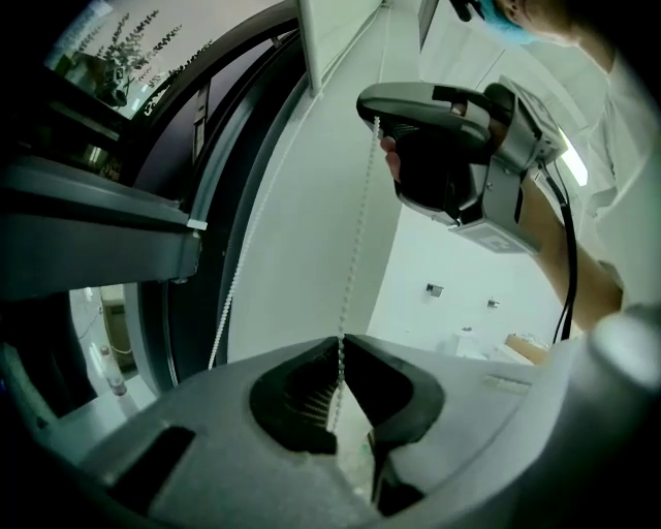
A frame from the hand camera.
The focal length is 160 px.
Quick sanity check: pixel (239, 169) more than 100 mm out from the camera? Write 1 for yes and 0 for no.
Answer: 1
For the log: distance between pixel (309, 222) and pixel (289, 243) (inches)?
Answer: 1.7 in.
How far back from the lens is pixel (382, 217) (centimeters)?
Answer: 21.9 cm.
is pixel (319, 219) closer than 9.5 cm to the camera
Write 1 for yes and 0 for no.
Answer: 0
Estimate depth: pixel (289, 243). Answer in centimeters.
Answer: 23.6 cm.
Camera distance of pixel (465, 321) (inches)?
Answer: 63.5 in.
